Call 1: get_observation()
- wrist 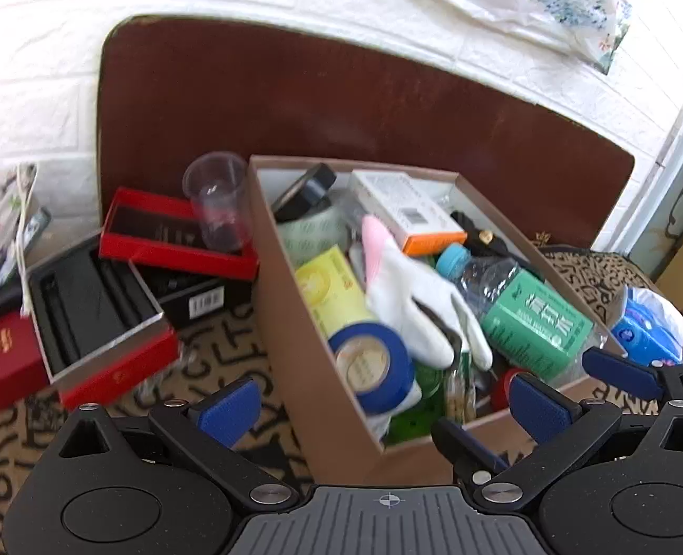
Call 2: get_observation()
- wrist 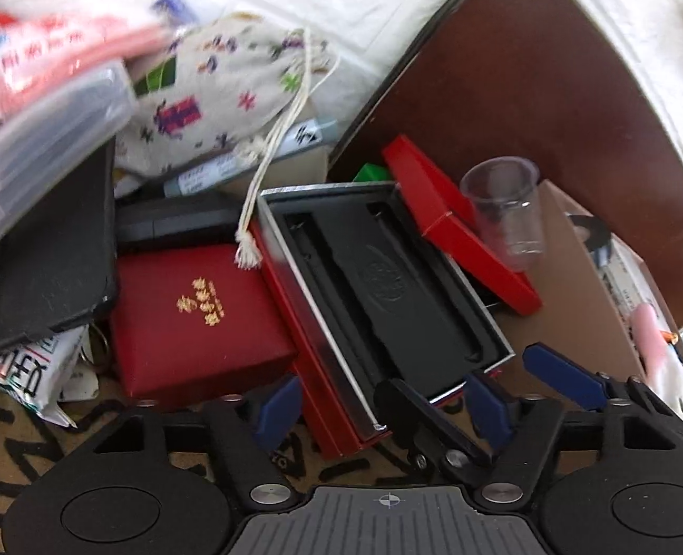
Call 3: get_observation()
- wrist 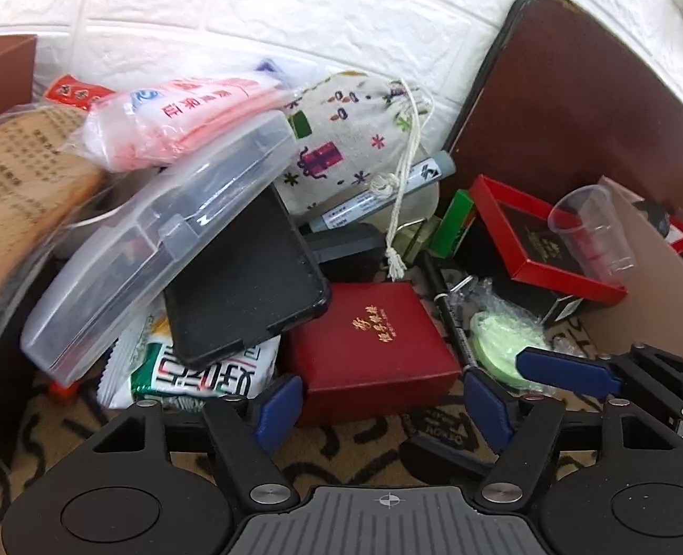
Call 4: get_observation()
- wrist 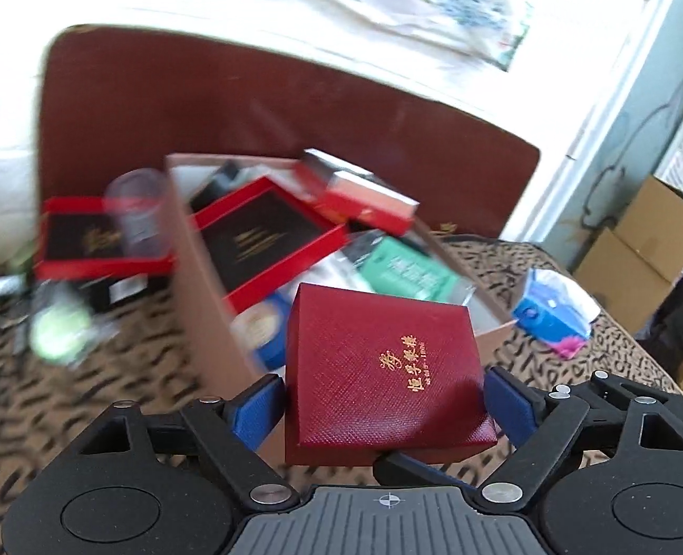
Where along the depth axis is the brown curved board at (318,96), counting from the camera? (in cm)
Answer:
43.9
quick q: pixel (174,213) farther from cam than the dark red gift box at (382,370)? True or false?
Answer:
True
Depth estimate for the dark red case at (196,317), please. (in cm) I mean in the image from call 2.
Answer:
16.5
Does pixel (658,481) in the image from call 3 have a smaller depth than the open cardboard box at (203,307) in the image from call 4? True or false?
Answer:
True
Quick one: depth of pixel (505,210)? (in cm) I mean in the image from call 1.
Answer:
55.7
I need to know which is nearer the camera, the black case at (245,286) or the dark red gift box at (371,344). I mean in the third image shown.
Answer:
black case
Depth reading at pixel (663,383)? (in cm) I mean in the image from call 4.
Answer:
58.0
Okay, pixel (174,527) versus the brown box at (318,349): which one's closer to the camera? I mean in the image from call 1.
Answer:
pixel (174,527)
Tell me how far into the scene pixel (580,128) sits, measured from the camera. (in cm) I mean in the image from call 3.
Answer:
29.5
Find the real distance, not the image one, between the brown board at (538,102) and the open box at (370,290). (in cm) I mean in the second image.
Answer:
20.7
